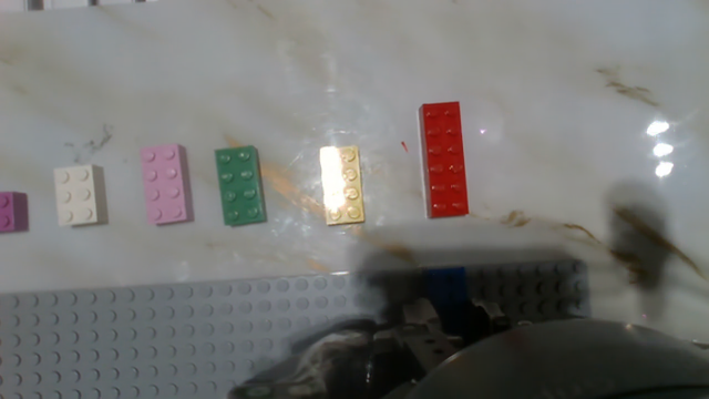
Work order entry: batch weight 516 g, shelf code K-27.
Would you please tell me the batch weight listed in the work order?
516 g

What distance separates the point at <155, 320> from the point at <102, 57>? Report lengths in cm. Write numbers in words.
Twelve centimetres

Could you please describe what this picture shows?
A row of toy building bricks in several colours lies on a shiny marbled surface, with a grey studded baseplate and a dark gripper beside a blue brick in the foreground.

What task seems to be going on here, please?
Placing toy bricks on a baseplate

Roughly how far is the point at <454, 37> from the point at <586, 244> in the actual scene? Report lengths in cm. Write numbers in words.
Eleven centimetres

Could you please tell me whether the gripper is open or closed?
I can't tell for certain, because the gripper's tips are dark and hard to make out.

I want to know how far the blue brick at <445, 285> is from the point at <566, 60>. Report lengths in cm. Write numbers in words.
Eleven centimetres

